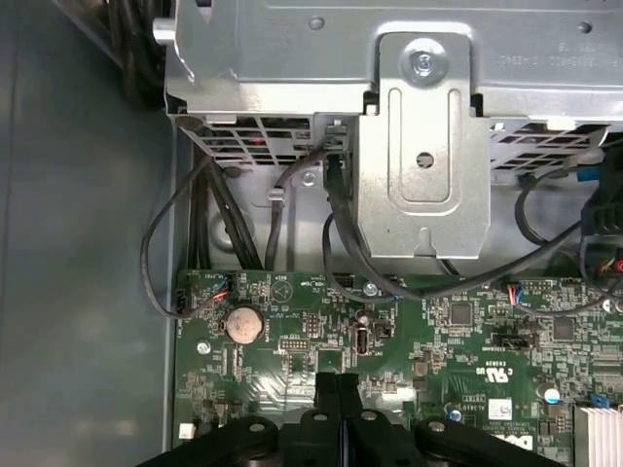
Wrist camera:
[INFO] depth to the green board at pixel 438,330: 21.9 cm.
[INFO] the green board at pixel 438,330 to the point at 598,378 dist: 9.4 cm.
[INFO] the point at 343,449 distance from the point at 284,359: 11.4 cm.
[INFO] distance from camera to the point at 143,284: 18.5 cm.
